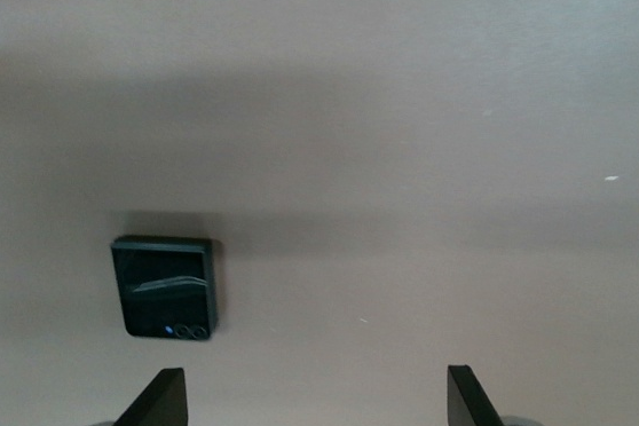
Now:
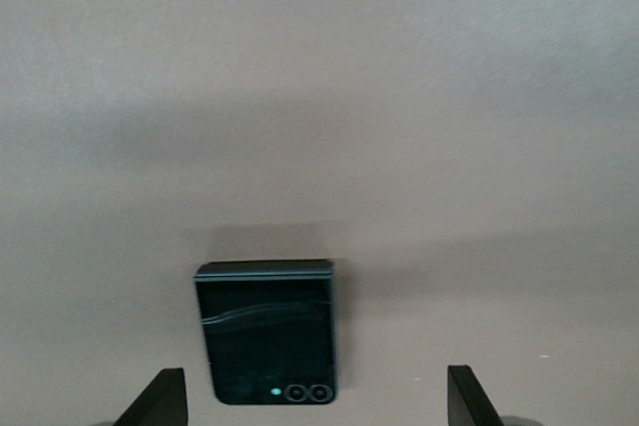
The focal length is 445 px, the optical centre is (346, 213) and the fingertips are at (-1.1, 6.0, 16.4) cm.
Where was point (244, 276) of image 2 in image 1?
[145, 246]
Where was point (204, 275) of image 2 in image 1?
[118, 243]
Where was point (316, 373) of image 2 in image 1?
[196, 318]
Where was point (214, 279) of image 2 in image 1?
[125, 247]
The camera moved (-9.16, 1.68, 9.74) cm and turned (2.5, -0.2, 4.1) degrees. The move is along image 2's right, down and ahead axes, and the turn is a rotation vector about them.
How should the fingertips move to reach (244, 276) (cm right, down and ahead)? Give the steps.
Same point in image 1: (145, 246)
Lens distortion: small
Corrected for the turn = (145, 246) rotated by (-2.5, 0.2, -4.1) degrees = (149, 280)
Parallax in x = 149 - 244 = -95 px
Pixels from centre = 149 - 346 = -197 px
Depth = (focal length × move right - pixels from centre × move ahead) / parallax = (445 × (-9.16) - (-197) × 9.74) / (-95) = (-4076.2 - (-1918.78)) / (-95) = -2157.42 / (-95) = 22.7 cm
Right of the camera = (x - centre x) × depth / focal length = (244 - 346) × 22.7 / 445 = -5.2 cm
Down from the camera = (y - centre y) × depth / focal length = (276 - 213) × 22.7 / 445 = 3.2 cm
From the fingertips = (right, down, depth) - fingertips = (-5.2, 3.2, 22.7) - (-1.1, 6.0, 16.4) = (-4.1, -2.8, 6.3) cm
Between the fingers? no
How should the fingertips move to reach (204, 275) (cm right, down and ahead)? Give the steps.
Same point in image 1: (118, 243)
Lens distortion: small
Corrected for the turn = (118, 243) rotated by (-2.5, 0.2, -4.1) degrees = (122, 279)
Parallax in x = 122 - 204 = -82 px
Pixels from centre = 122 - 346 = -224 px
Depth = (focal length × move right - pixels from centre × move ahead) / parallax = (445 × (-9.16) - (-224) × 9.74) / (-82) = (-4076.2 - (-2181.76)) / (-82) = -1894.44 / (-82) = 23.1 cm
Right of the camera = (x - centre x) × depth / focal length = (204 - 346) × 23.1 / 445 = -7.4 cm
Down from the camera = (y - centre y) × depth / focal length = (275 - 213) × 23.1 / 445 = 3.2 cm
From the fingertips = (right, down, depth) - fingertips = (-7.4, 3.2, 23.1) - (-1.1, 6.0, 16.4) = (-6.3, -2.8, 6.7) cm
Between the fingers? no
